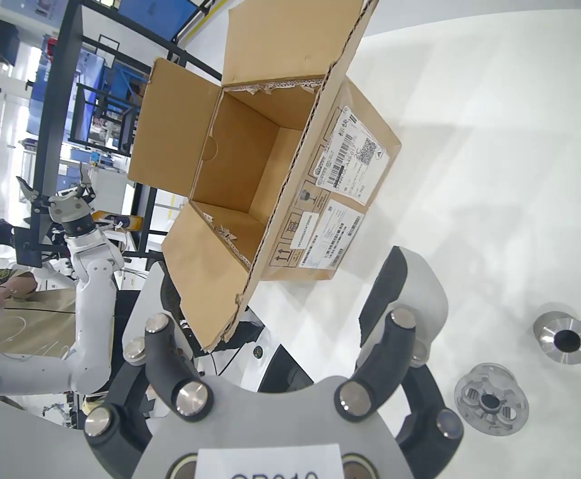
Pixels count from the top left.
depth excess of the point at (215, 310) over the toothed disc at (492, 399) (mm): 103
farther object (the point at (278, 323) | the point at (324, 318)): point at (278, 323)
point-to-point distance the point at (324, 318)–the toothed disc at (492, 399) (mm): 238
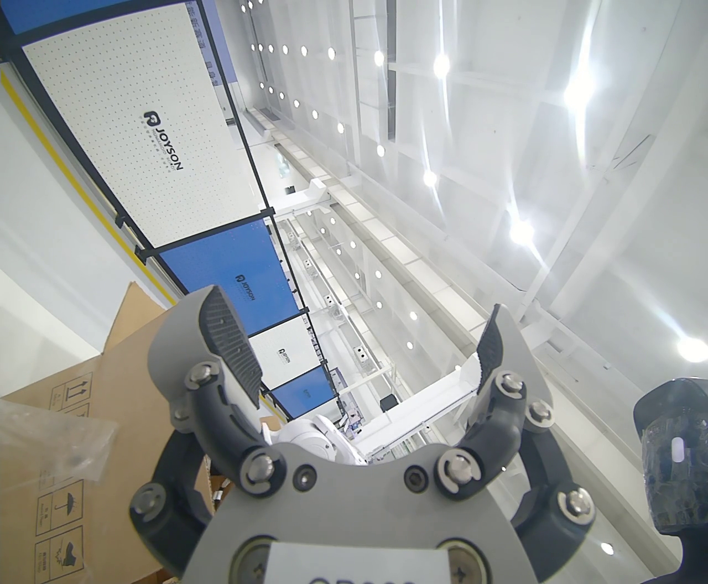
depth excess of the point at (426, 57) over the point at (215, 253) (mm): 3467
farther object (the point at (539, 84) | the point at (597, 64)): point at (539, 84)
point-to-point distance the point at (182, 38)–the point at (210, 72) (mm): 230
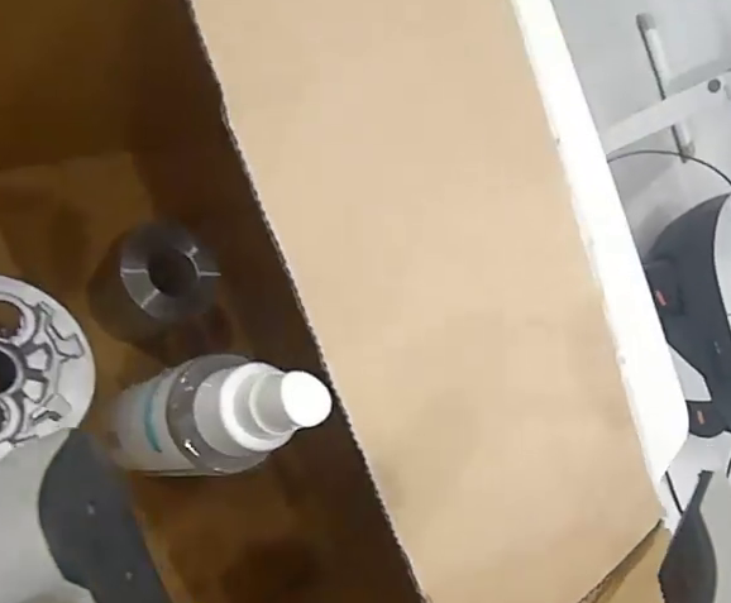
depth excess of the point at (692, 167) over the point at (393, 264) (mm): 2032
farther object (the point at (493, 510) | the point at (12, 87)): point at (12, 87)
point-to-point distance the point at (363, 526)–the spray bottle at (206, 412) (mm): 146
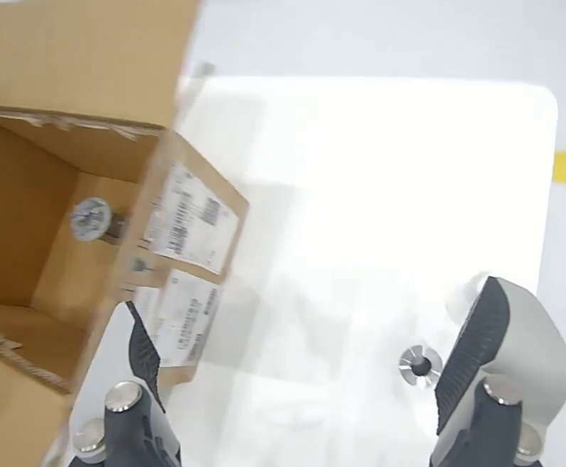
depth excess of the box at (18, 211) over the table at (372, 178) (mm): 93
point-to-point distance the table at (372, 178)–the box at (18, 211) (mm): 472
